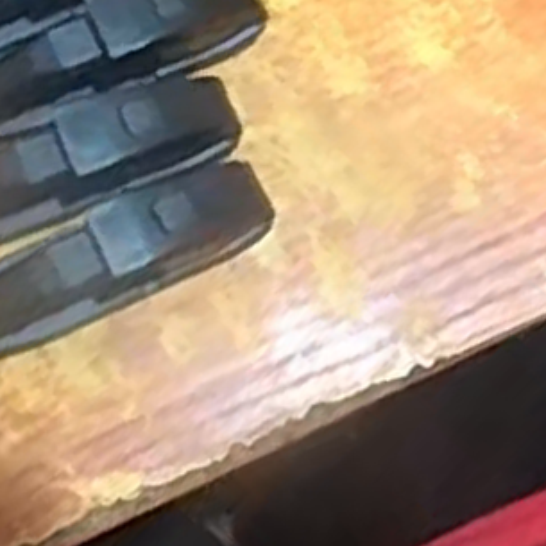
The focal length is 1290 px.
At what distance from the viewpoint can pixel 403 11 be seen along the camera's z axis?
32.4 cm

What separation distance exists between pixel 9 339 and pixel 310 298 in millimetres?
71

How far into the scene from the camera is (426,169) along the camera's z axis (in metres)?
0.32

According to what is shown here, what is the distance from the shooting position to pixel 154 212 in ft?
0.93

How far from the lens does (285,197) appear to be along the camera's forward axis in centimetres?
31.0

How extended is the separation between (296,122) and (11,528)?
11.8 cm

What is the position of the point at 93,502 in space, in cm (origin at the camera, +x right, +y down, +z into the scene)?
(-4.1, 5.2, 29.1)

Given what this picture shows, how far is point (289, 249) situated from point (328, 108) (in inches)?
1.46

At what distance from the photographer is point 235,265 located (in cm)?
30.6

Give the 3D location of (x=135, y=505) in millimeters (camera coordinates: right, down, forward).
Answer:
(-31, 53, 292)

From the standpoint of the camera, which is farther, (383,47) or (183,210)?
(383,47)

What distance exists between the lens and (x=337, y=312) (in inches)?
12.06

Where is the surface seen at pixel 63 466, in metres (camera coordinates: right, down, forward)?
(-0.048, 0.044, 0.292)

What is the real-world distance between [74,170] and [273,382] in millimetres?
68

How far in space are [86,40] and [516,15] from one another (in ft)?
0.36

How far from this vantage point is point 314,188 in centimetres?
31.1

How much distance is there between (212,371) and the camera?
0.988 feet

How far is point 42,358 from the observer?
0.30 metres

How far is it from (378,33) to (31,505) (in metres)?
0.14
